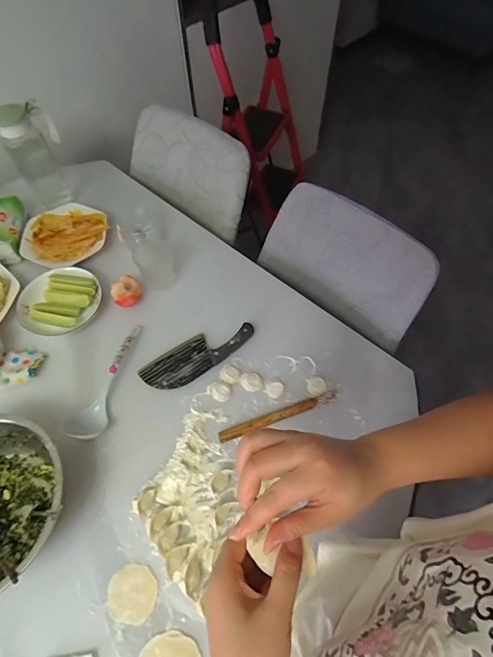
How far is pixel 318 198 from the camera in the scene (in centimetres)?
85.5

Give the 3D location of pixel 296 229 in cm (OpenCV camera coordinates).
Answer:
(12.0, -23.8, 90.7)

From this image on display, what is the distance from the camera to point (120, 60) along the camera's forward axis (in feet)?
4.645

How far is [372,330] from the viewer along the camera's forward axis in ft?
2.859

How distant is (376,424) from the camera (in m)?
0.720

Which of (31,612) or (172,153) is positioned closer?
(31,612)

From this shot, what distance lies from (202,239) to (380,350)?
0.505 m

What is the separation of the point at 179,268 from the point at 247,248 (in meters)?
0.805

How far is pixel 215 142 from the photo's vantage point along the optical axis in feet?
3.259

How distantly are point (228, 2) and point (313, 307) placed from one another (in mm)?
1200

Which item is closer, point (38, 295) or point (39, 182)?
point (38, 295)

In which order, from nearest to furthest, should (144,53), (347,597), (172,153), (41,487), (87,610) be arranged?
1. (347,597)
2. (87,610)
3. (41,487)
4. (172,153)
5. (144,53)

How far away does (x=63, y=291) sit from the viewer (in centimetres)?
86.3

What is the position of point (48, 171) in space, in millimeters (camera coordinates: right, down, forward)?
(-517, -409, 987)

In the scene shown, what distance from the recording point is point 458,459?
13.61 inches

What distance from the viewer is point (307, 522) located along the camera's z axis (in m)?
0.299

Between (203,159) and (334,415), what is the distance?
2.465 feet

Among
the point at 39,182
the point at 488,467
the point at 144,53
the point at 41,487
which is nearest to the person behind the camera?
the point at 488,467

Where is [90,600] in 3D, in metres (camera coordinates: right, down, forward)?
(-0.245, 0.427, 0.595)

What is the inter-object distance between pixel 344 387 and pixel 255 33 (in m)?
1.352

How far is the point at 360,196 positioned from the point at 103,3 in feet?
5.492

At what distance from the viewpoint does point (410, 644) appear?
0.239m

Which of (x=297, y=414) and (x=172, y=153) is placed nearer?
(x=297, y=414)
